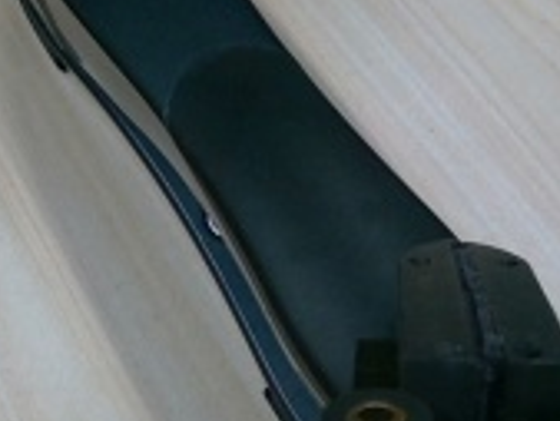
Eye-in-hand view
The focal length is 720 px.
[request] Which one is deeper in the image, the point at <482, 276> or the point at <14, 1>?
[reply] The point at <14, 1> is farther.
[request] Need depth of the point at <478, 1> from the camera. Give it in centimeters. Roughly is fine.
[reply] It's 25 centimeters away.
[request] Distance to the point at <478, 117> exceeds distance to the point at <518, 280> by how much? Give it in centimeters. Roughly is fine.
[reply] It's 14 centimeters deeper.
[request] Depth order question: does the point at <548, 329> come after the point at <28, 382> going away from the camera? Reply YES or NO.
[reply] NO
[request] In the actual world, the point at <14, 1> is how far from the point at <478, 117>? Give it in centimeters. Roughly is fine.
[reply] 17 centimeters or so.
